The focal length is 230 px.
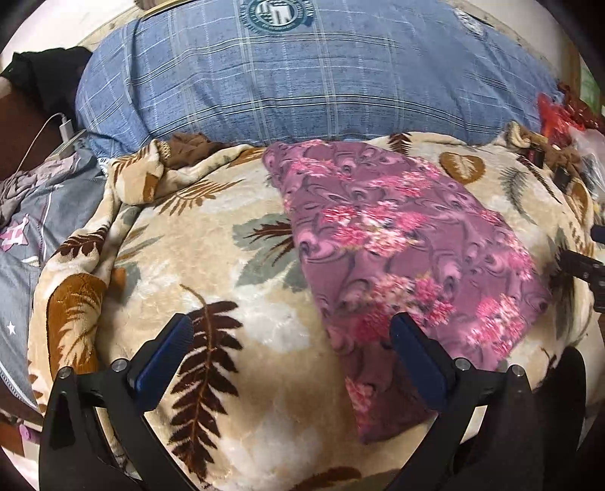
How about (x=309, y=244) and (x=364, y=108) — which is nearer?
(x=309, y=244)

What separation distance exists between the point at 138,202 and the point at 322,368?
0.318 metres

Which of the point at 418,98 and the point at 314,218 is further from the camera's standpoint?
the point at 418,98

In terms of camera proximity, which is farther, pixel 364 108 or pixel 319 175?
pixel 364 108

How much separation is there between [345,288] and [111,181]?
37.6 centimetres

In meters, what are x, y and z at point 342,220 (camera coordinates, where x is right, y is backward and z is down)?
(0.037, -0.173, -0.021)

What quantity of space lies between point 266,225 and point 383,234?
125 millimetres

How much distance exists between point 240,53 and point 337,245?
17.05 inches

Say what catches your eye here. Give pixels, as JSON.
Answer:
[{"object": "round printed emblem", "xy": [275, 14]}]

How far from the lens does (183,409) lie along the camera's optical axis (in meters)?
0.121

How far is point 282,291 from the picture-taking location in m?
0.186

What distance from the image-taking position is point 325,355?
146mm

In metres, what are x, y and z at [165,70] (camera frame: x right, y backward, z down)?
(-0.271, -0.327, -0.376)

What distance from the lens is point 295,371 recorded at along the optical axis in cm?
14.1

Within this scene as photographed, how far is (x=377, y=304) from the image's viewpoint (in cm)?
13.2

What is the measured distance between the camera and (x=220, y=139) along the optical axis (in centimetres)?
39.9

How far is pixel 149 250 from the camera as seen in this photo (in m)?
0.235

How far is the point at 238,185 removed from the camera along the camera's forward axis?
315 millimetres
